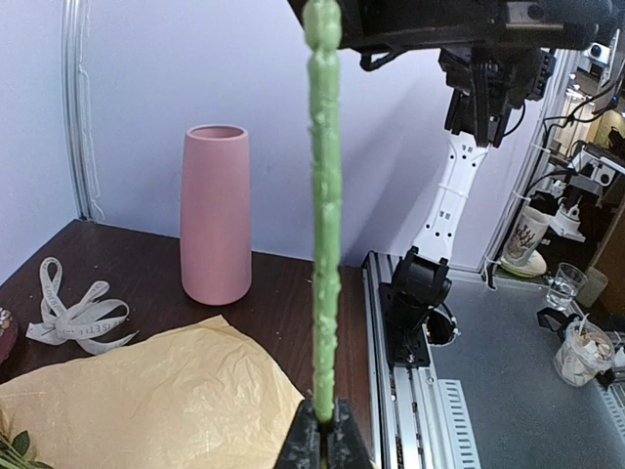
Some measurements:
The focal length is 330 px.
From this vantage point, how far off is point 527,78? 155 mm
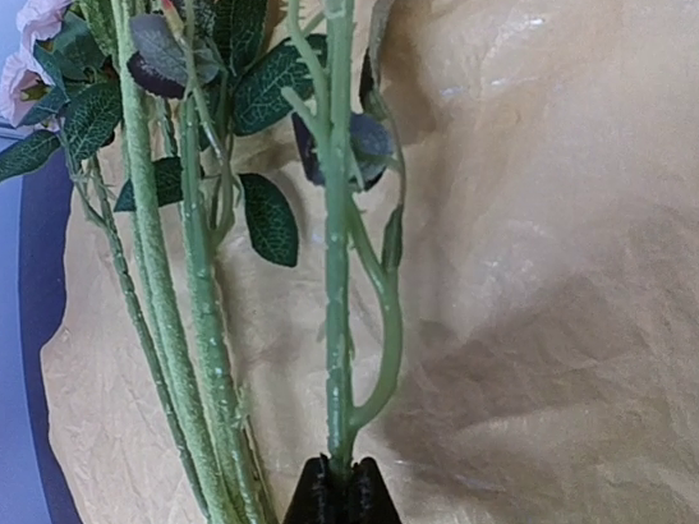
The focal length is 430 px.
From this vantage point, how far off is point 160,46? 107 mm
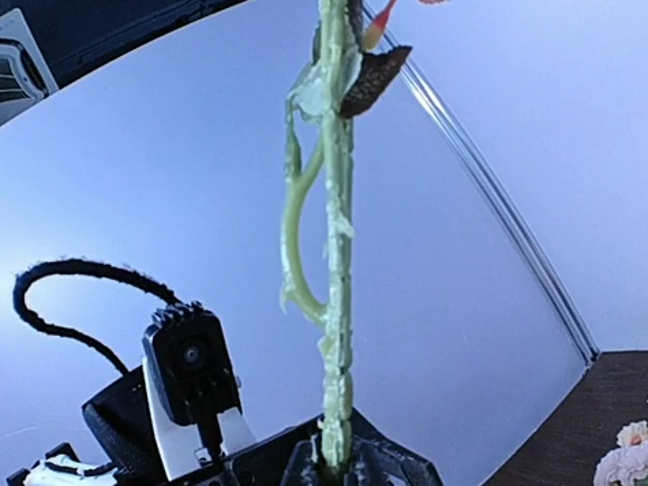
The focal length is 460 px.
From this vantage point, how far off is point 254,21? 775 mm
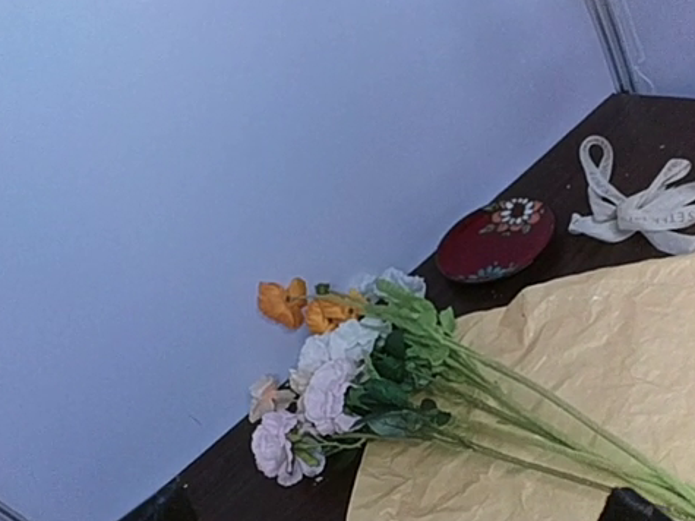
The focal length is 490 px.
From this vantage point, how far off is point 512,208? 615 mm
